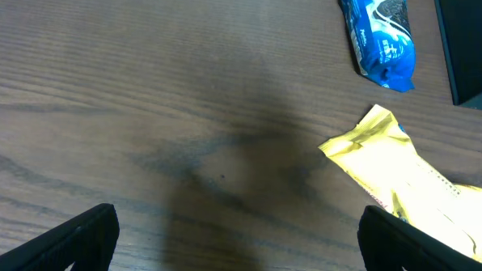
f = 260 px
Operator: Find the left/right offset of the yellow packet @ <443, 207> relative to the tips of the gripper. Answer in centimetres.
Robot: For the yellow packet @ <443, 207>: 13.4 cm right.
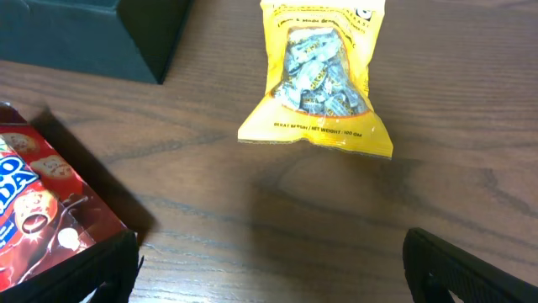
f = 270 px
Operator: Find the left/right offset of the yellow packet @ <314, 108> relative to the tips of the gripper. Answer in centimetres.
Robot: For the yellow packet @ <314, 108>: 3.4 cm right.
